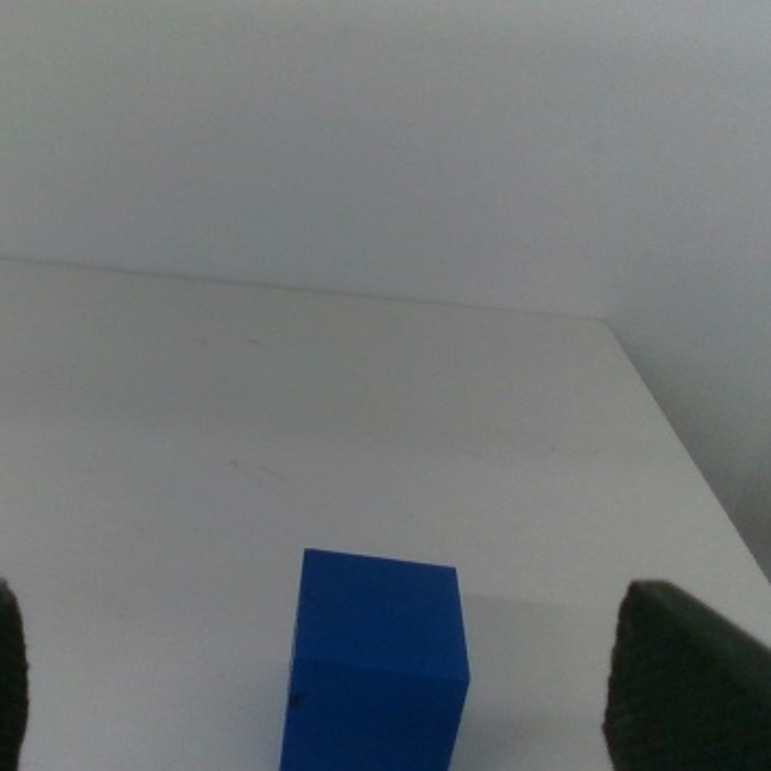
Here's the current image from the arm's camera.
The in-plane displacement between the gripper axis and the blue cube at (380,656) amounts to 2.4cm right and 8.9cm down.
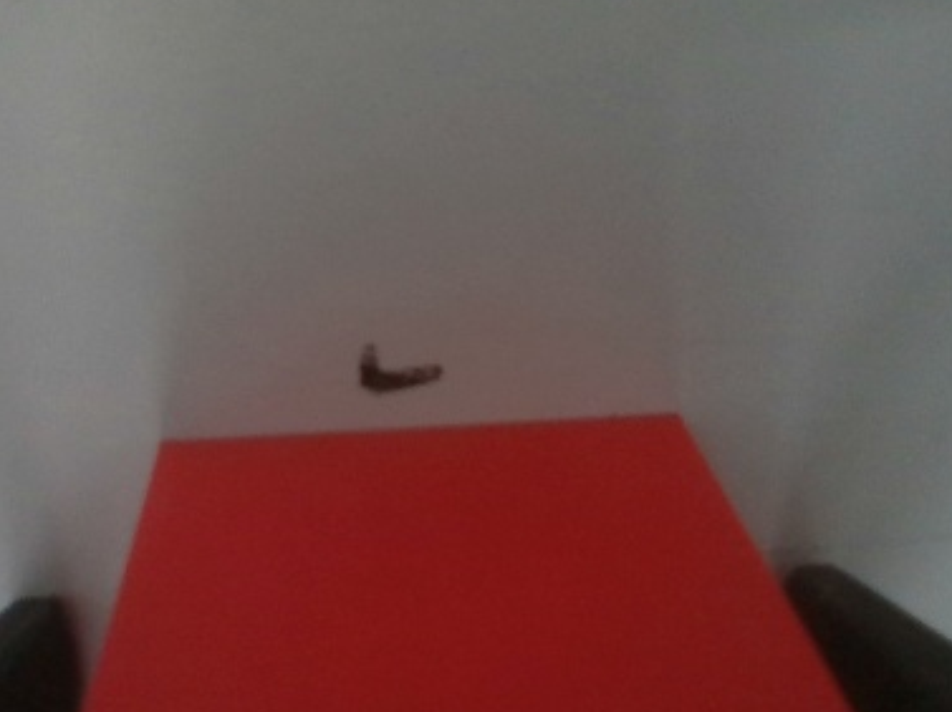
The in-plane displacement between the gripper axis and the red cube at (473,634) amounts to 0.0cm right and 2.4cm up.
